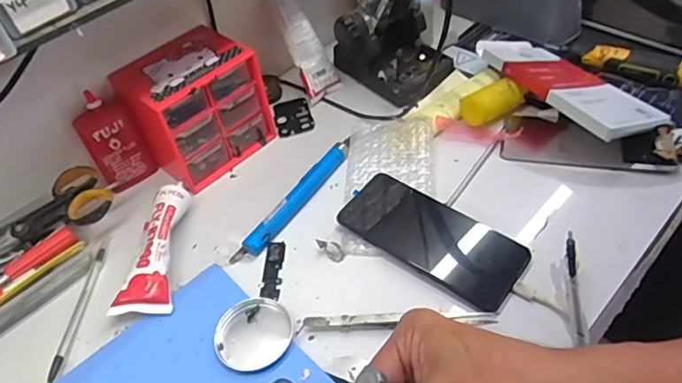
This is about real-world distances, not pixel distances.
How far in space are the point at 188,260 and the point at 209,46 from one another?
22.8 cm

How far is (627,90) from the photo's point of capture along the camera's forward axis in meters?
0.617

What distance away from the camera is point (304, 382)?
1.340ft

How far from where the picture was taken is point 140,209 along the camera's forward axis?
0.561 metres

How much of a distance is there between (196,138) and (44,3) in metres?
0.221

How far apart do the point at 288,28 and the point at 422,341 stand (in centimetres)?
45.5

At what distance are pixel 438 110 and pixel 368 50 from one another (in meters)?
0.111

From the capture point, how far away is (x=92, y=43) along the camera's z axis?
0.539 meters

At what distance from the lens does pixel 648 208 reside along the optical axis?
49.8 cm

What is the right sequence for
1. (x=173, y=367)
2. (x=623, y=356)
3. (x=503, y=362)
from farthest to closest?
(x=173, y=367) → (x=623, y=356) → (x=503, y=362)

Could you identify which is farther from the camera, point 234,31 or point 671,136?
point 234,31

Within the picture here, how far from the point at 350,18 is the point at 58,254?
15.89 inches

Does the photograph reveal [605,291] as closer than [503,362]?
No

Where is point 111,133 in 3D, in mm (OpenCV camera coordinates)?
(-241, -61, 546)

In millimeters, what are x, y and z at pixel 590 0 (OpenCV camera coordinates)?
(318, -243, 672)

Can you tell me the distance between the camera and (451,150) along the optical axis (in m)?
0.577

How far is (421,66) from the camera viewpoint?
69.1 cm

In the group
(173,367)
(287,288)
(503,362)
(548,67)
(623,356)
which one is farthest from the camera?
(548,67)

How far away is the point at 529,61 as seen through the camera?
2.036 feet

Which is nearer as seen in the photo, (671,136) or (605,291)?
(605,291)

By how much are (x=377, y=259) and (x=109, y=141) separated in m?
0.308

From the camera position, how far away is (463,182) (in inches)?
21.52

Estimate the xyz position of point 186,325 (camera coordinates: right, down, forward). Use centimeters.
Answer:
(-13.5, 11.6, 45.6)
